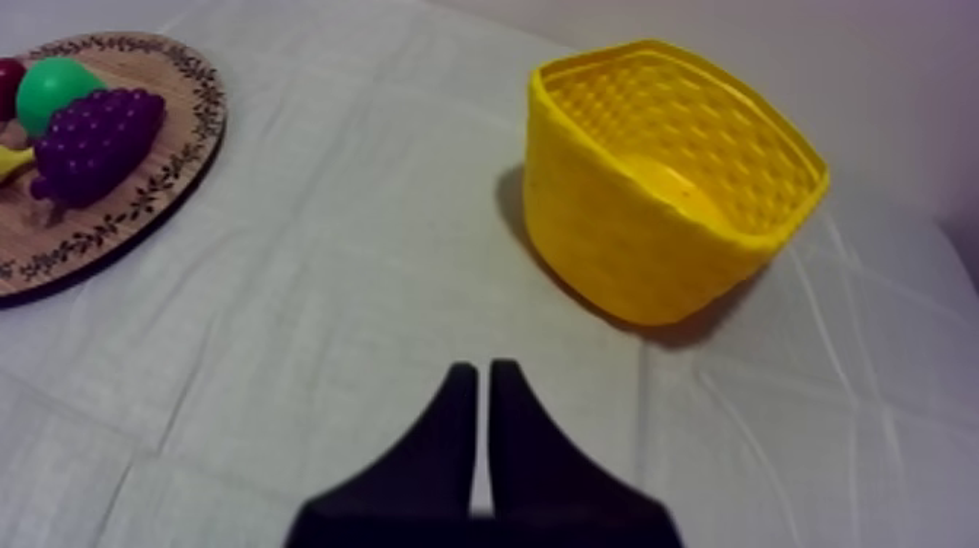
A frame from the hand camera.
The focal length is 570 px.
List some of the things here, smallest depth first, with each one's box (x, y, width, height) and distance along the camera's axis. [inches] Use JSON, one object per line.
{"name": "round wooden tray", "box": [0, 32, 226, 274], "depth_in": 9.9}
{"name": "purple toy grapes", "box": [31, 89, 134, 119], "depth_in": 10.4}
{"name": "green toy fruit", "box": [16, 57, 89, 81], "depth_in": 10.9}
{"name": "yellow plastic basket", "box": [523, 41, 306, 284], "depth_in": 17.8}

